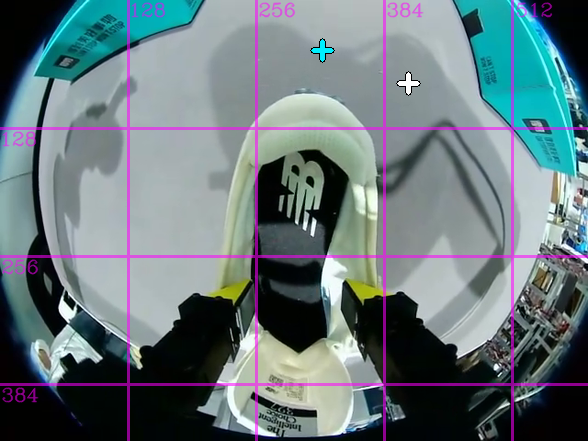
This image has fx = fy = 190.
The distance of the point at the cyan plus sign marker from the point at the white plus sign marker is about 3.8in.
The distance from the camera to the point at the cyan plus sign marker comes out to 5.6in.
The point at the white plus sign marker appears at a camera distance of 5.9in.
